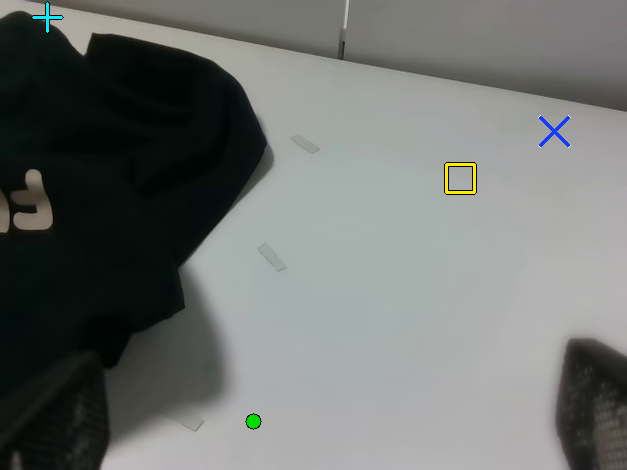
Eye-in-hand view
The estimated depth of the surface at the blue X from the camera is 46.8 centimetres.
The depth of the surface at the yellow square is 40.9 centimetres.
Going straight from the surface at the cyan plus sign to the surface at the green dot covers 51.0 centimetres.
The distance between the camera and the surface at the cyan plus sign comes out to 54.6 centimetres.
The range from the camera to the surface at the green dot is 25.7 centimetres.
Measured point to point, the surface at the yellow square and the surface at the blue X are 13.0 centimetres apart.
